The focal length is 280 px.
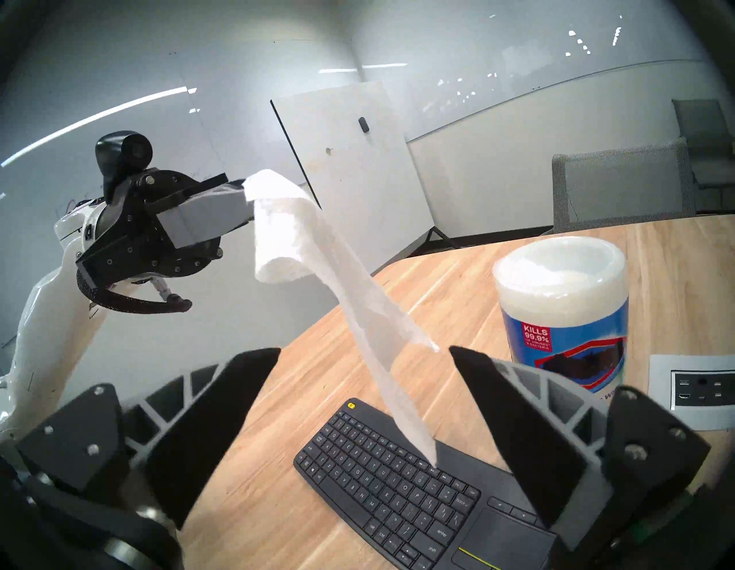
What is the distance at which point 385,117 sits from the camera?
2416mm

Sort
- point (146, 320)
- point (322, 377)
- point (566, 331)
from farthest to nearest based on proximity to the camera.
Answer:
point (146, 320) → point (322, 377) → point (566, 331)

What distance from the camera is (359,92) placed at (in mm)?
2212

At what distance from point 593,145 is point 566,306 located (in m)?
2.435

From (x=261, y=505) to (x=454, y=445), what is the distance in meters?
0.281

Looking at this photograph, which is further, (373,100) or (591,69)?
(373,100)

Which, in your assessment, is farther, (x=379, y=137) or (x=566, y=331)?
(x=379, y=137)

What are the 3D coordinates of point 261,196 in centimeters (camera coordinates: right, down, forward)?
(-4.6, -3.7, 12.3)

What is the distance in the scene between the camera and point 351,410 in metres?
0.431

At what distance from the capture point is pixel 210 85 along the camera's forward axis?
67.05 inches

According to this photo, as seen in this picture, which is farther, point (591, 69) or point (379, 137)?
point (379, 137)

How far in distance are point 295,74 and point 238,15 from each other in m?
0.667

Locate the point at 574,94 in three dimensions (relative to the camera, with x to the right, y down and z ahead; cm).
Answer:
(152.3, -132.6, 167.4)

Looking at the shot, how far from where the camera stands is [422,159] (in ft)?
8.858

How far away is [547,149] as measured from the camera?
1.989m

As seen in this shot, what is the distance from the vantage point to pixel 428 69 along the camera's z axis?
2228 mm

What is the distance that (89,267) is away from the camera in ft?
0.466

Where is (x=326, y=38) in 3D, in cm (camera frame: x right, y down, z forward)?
(-34.9, -226.9, 235.7)

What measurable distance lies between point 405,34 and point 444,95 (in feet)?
2.189

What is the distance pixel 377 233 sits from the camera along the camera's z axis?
2.326 m

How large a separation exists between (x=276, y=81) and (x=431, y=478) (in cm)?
261.3

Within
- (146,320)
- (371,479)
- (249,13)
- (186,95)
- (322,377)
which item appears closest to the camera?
(371,479)

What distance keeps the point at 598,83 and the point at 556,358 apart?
2458mm
